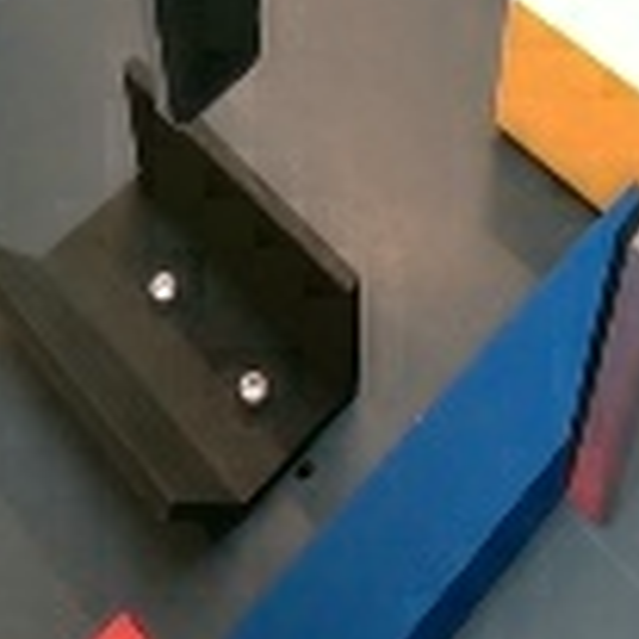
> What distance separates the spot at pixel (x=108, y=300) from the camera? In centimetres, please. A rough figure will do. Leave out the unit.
37
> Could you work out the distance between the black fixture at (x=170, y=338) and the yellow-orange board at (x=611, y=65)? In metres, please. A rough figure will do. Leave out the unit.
0.18
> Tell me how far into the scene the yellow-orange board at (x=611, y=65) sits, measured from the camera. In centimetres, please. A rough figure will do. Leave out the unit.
36
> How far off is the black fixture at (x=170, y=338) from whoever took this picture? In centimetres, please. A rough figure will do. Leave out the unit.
36
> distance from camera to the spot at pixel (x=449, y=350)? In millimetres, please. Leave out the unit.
365
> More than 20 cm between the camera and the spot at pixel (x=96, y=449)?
Yep
